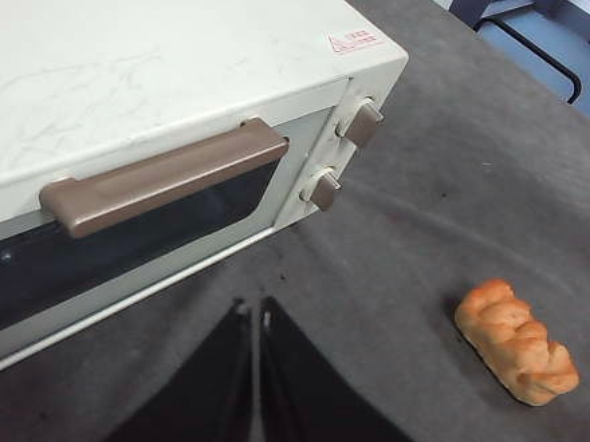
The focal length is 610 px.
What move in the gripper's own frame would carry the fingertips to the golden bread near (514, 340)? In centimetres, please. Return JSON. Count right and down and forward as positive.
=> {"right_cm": 21.0, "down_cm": 23.6, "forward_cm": 31.7}
